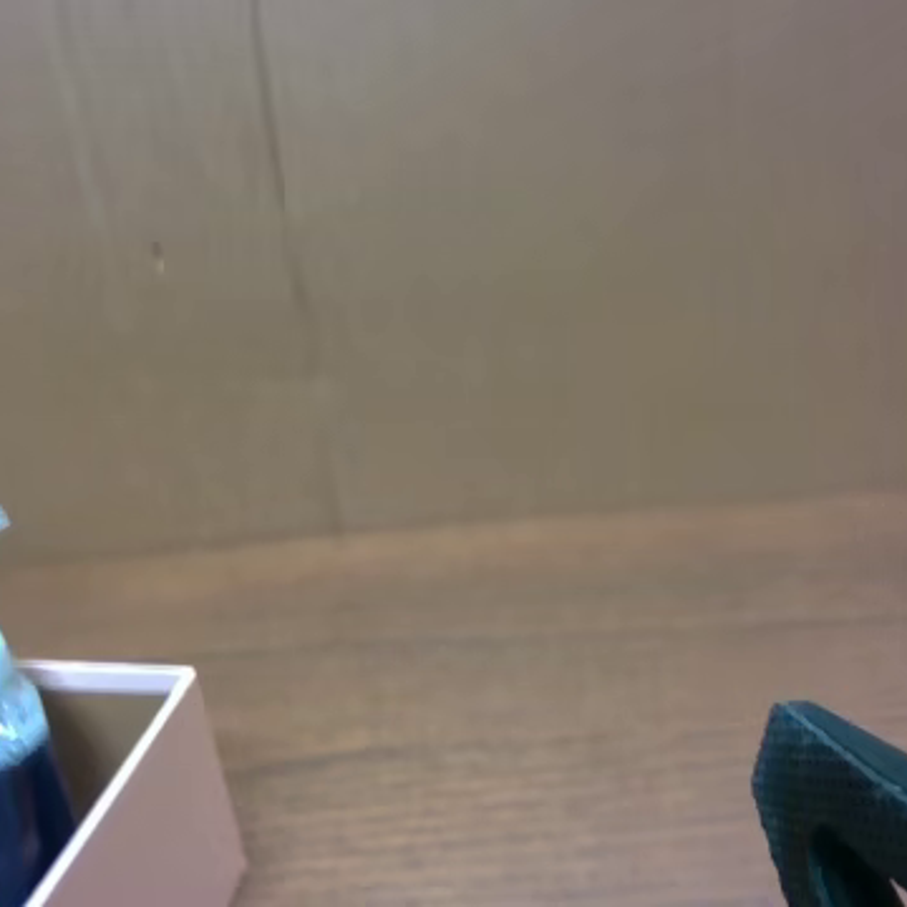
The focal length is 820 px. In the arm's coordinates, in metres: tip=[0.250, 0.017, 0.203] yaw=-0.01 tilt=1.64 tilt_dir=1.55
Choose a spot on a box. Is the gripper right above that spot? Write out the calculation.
Box: pixel (154, 847)
Spot straight below the gripper: below the image
Error right in the image ≈ -0.094 m
Error up in the image ≈ 0.140 m
Image right, in the arm's axes = (cos(yaw), sin(yaw)) = (cos(-0.01), sin(-0.01)) = (1.000, -0.010)
Image up, in the arm's axes = (-sin(yaw), cos(yaw)) = (0.010, 1.000)
Move = error right * image right + error up * image up = -0.094 * (1.000, -0.010) + 0.140 * (0.010, 1.000) = (-0.093, 0.141) m
New position = tip + move = (0.250, 0.017) + (-0.093, 0.141) = (0.157, 0.158) m
Length of the move = sqrt((-0.093)^2 + 0.141^2) = 0.169 m
Lined up (within 0.02 m)? 0.169 >= 0.02, so no
